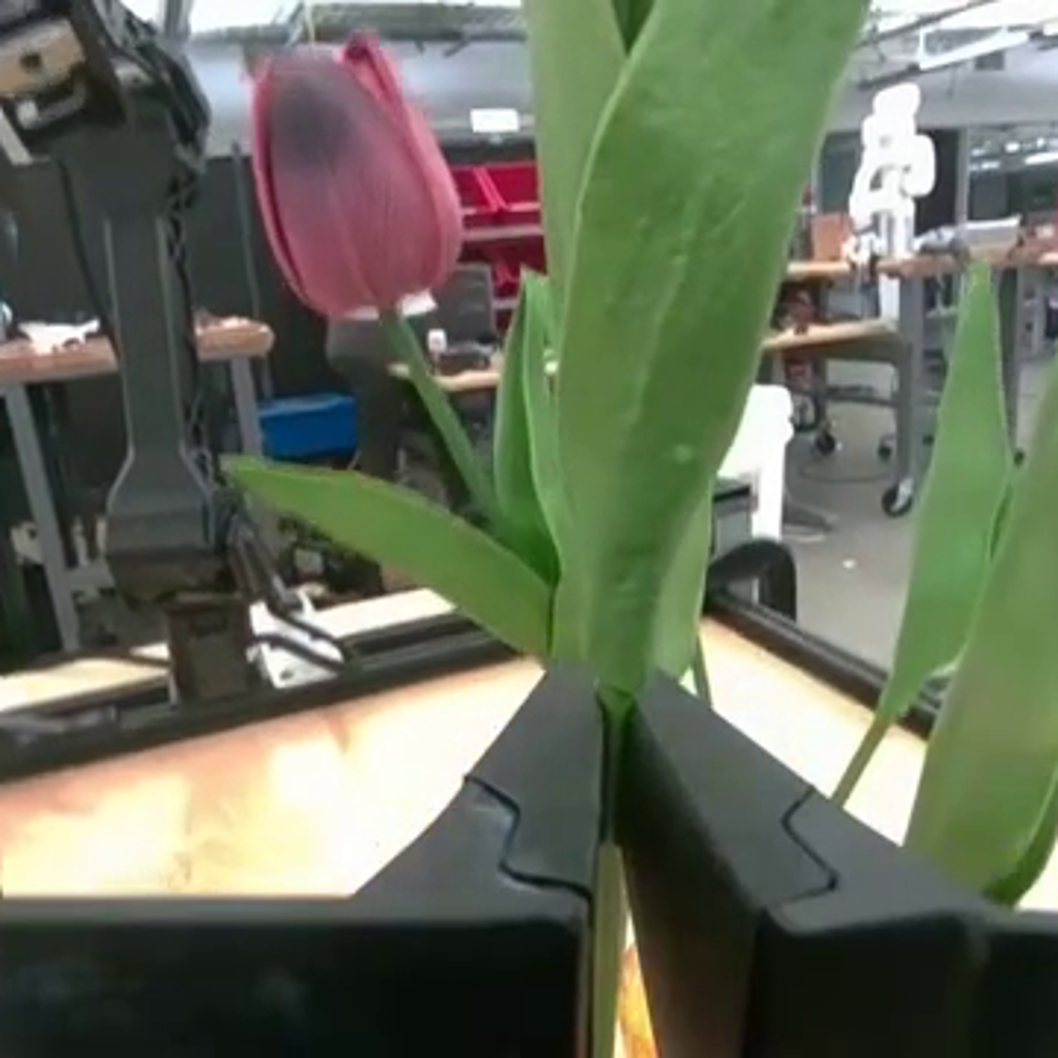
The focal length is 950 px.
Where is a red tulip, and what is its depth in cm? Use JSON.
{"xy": [360, 207], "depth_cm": 16.2}
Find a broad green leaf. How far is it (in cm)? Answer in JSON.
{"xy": [374, 515], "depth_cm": 16.4}
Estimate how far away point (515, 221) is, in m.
4.168
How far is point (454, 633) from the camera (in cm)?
70.2
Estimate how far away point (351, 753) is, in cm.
56.8
